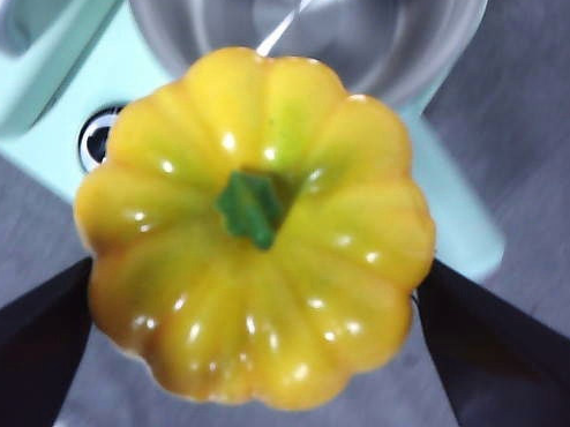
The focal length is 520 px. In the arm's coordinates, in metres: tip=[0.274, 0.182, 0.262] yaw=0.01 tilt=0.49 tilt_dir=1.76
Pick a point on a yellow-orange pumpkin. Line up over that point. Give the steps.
Yellow-orange pumpkin: at (257, 231)
Where the gripper would land: (259, 273)
Error right in the image ≈ 0.002 m
Error up in the image ≈ 0.011 m
Image right, in the arm's axes = (cos(yaw), sin(yaw)) = (cos(0.01), sin(0.01)) = (1.000, 0.010)
Image up, in the arm's axes = (-sin(yaw), cos(yaw)) = (-0.010, 1.000)
Move = error right × image right + error up × image up = 0.002 × (1.000, 0.010) + 0.011 × (-0.010, 1.000) = (0.002, 0.011) m
New position = tip + move = (0.274, 0.182) + (0.002, 0.011) = (0.276, 0.193) m
Distance to move = √(0.002² + 0.011²) = 0.011 m
Already lined up (within 0.02 m)? 0.011 < 0.02, so yes
